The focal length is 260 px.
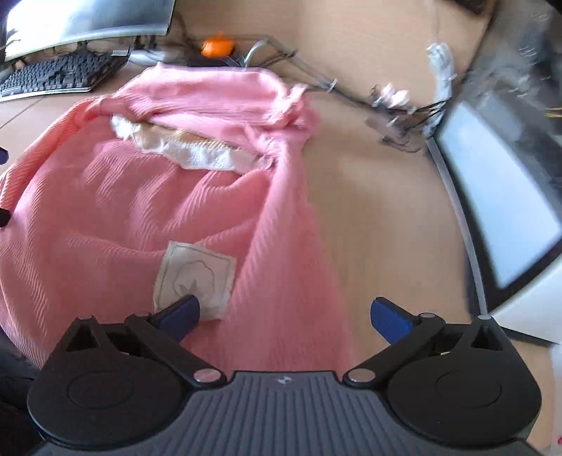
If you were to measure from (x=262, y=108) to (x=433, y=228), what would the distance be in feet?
0.773

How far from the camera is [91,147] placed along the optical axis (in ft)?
0.650

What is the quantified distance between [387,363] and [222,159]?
210mm

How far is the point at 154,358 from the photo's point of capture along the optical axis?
0.210ft

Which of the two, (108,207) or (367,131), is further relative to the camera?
(367,131)

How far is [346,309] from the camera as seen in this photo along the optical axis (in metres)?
0.179

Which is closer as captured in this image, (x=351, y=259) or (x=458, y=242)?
(x=351, y=259)

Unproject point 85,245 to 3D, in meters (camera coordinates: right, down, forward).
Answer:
(-0.135, 0.004, 0.140)

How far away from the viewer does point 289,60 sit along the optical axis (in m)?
0.421

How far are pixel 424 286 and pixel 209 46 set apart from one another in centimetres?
51.9

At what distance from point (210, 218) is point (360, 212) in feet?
0.471

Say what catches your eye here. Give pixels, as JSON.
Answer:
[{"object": "cables", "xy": [393, 102]}]

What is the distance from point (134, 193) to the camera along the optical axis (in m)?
0.187

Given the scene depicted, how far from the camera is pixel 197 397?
1.89 inches

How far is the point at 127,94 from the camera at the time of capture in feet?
0.794

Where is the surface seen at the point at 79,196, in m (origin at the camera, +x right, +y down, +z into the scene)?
(-0.169, -0.035, 0.165)

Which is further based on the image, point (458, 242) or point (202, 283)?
point (458, 242)

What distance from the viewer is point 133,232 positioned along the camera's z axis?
0.171 meters
